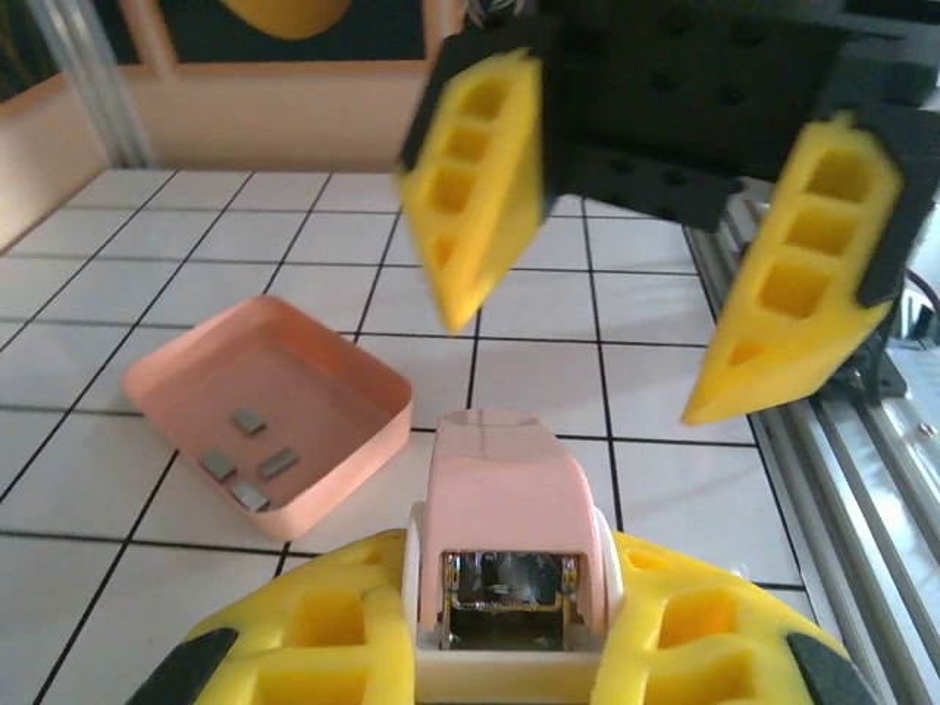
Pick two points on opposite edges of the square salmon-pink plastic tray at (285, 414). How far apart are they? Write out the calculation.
Real size ≈ 13.0 cm
Opposite edges: (201, 472), (338, 335)
Apparent size = √((338 − 201)² + (472 − 335)²) = 194 px
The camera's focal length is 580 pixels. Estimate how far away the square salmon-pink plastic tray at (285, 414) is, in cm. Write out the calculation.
Depth = focal length × real size ÷ apparent size = 580 × 13.0 ÷ 194 = 38.9 cm
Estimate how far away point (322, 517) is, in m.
0.359
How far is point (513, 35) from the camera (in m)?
0.136
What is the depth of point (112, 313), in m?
0.518
